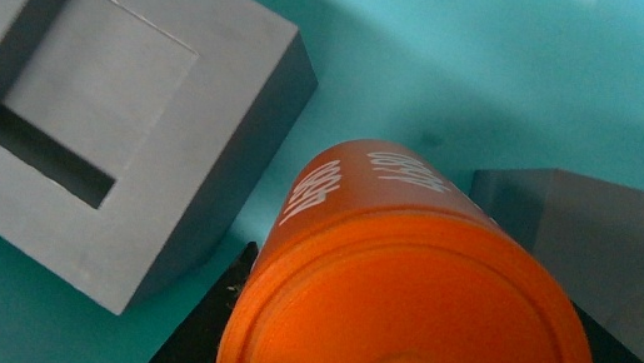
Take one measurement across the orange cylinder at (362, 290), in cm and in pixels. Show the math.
Actual span ≈ 3.9 cm
Endpoints: (243, 290), (562, 290)
Span in the image = 562 - 243 = 319 px
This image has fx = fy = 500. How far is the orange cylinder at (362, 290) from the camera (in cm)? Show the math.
Distance from the camera = focal length · actual span / span in the image = 500 · 3.9 / 319 = 6.1 cm
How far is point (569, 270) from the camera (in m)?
0.12
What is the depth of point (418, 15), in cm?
21.1
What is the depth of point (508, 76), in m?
0.21
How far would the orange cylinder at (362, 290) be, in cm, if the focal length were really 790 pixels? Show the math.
Distance from the camera = focal length · actual span / span in the image = 790 · 3.9 / 319 = 9.7 cm
